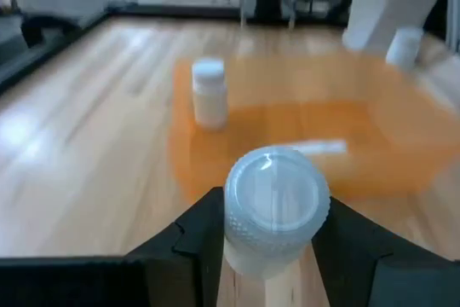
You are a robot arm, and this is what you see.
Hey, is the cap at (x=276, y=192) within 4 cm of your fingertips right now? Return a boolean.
True

